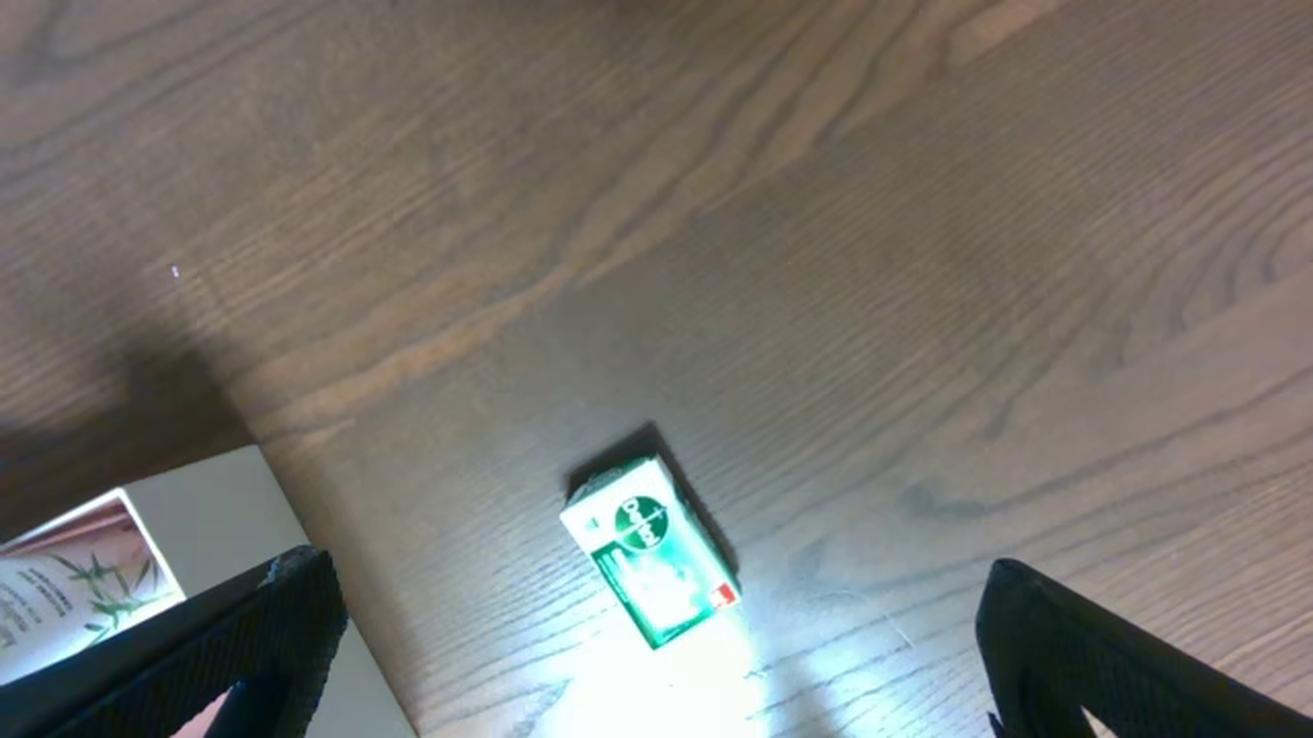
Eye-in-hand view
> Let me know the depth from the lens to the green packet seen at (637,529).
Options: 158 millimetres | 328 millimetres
328 millimetres
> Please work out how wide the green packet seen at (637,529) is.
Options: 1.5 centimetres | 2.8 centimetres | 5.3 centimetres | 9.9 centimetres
5.3 centimetres
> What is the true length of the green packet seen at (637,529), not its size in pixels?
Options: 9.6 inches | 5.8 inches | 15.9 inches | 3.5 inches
3.5 inches
